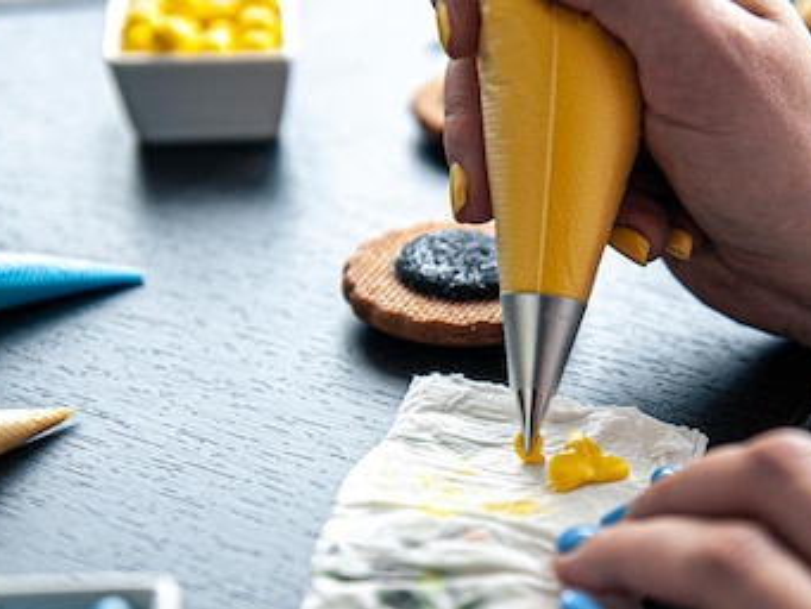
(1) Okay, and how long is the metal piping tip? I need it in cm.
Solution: 4
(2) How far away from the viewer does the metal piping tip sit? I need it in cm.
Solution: 57
